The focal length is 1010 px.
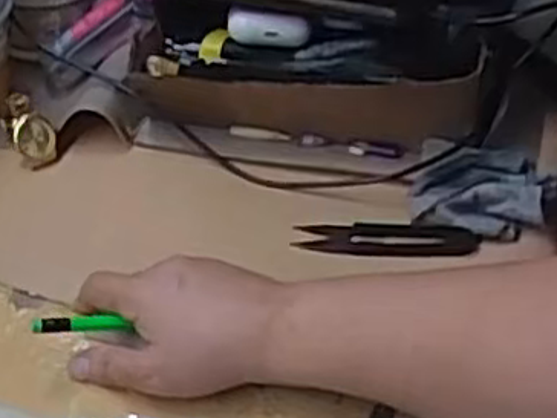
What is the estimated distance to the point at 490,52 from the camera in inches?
25.15

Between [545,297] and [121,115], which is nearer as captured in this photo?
[545,297]

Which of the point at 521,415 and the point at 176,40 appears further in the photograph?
the point at 176,40

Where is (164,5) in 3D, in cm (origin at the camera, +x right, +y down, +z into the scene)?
(-7.3, -13.0, 63.8)

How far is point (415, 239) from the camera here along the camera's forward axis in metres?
0.585

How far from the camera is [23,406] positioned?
1.606 feet

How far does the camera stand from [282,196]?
0.626 meters

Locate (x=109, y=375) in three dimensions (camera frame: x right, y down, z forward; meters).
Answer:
(-0.081, 0.080, 0.479)

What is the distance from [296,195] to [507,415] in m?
0.248

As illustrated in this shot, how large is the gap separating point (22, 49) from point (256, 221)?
21.7 cm

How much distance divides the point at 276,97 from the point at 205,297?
204 mm

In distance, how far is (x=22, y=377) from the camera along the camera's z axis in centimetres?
49.6

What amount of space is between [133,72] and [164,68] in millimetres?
24

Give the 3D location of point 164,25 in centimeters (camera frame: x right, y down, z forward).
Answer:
(-7.6, -12.1, 65.7)

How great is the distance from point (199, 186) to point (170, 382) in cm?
20.0

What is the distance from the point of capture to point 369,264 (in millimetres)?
577

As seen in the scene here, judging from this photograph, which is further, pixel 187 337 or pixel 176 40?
pixel 176 40

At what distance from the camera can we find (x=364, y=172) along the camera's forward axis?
2.069 ft

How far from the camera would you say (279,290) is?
0.456 m

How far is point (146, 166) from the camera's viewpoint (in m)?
0.642

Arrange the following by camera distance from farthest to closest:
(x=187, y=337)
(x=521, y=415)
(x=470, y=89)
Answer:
1. (x=470, y=89)
2. (x=187, y=337)
3. (x=521, y=415)

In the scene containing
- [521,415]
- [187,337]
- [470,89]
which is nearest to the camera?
[521,415]

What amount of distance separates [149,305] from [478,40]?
0.938 feet
